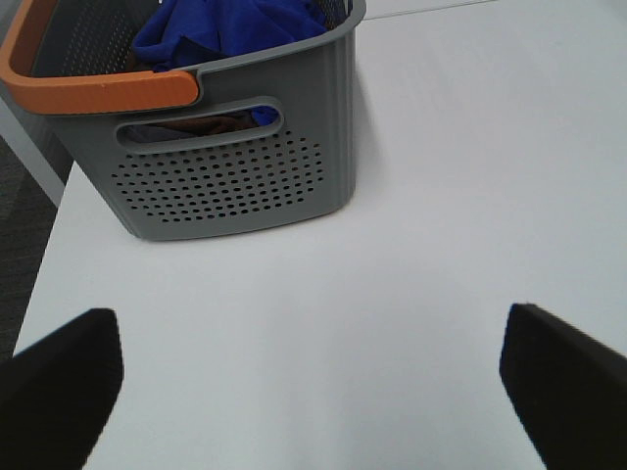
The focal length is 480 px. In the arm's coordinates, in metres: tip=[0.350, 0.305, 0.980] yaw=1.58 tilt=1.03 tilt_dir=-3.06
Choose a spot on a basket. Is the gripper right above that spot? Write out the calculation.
Basket: at (235, 176)
Spot straight below the gripper: below the image
Error right in the image ≈ -0.077 m
Error up in the image ≈ 0.218 m
Image right, in the arm's axes = (cos(yaw), sin(yaw)) = (cos(1.58), sin(1.58)) = (-0.009, 1.000)
Image up, in the arm's axes = (-sin(yaw), cos(yaw)) = (-1.000, -0.009)
Move = error right · image right + error up · image up = -0.077 · (-0.009, 1.000) + 0.218 · (-1.000, -0.009) = (-0.217, -0.079) m
Target = tip + move = (0.350, 0.305) + (-0.217, -0.079) = (0.133, 0.226) m
Length of the move = √((-0.217)² + (-0.079)²) = 0.231 m
Lined up (within 0.02 m)? 0.231 ≥ 0.02, so no
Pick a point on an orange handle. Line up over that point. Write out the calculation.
Orange handle: at (92, 90)
Spot straight below the gripper: below the image
Error right in the image ≈ -0.147 m
Error up in the image ≈ 0.203 m
Image right, in the arm's axes = (cos(yaw), sin(yaw)) = (cos(1.58), sin(1.58)) = (-0.009, 1.000)
Image up, in the arm's axes = (-sin(yaw), cos(yaw)) = (-1.000, -0.009)
Move = error right · image right + error up · image up = -0.147 · (-0.009, 1.000) + 0.203 · (-1.000, -0.009) = (-0.202, -0.149) m
Target = tip + move = (0.350, 0.305) + (-0.202, -0.149) = (0.148, 0.156) m
Length of the move = √((-0.202)² + (-0.149)²) = 0.251 m
Lined up already (within 0.02 m)? 0.251 ≥ 0.02, so no
